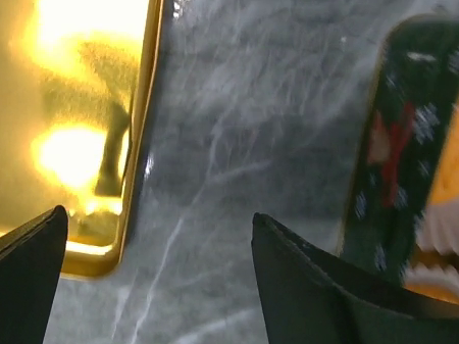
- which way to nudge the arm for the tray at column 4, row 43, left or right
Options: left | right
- left
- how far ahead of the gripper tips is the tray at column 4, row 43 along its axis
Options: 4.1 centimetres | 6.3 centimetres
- 6.3 centimetres
